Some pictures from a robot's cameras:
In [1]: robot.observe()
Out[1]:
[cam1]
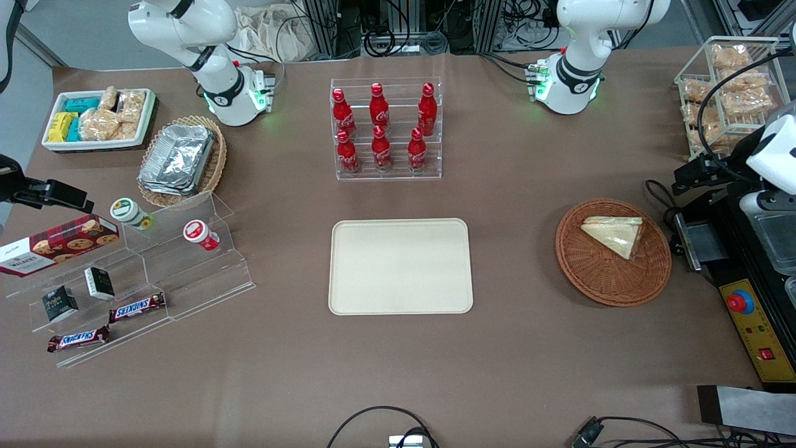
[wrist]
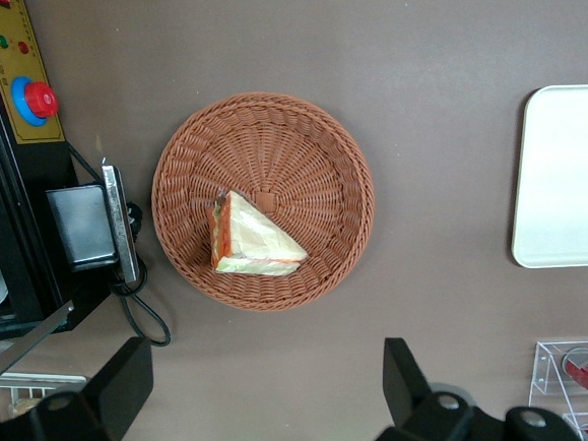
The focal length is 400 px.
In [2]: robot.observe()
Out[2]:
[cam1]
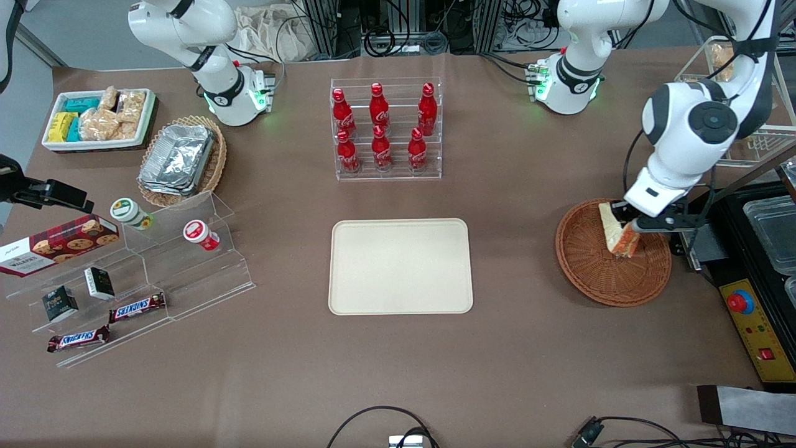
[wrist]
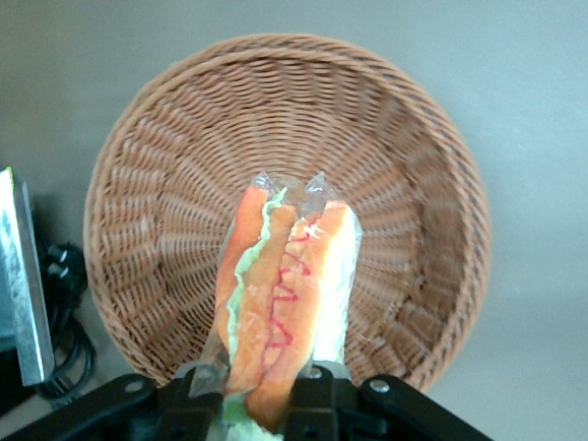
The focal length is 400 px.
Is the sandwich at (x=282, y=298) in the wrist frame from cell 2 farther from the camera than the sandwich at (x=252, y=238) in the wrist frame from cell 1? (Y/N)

N

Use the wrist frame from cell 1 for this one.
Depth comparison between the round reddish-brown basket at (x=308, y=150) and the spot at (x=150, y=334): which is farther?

spot at (x=150, y=334)

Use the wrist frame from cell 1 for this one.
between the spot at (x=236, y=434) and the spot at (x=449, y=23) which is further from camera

spot at (x=236, y=434)

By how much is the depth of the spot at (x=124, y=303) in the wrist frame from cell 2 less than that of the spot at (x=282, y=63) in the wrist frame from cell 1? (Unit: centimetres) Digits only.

21.9

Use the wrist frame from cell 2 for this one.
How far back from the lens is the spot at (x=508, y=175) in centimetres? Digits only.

30.7

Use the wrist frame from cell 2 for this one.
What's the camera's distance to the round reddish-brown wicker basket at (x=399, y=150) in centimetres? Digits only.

29.2

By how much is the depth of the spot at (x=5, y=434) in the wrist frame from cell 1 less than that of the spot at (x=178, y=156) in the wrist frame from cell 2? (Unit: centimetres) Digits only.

22.6

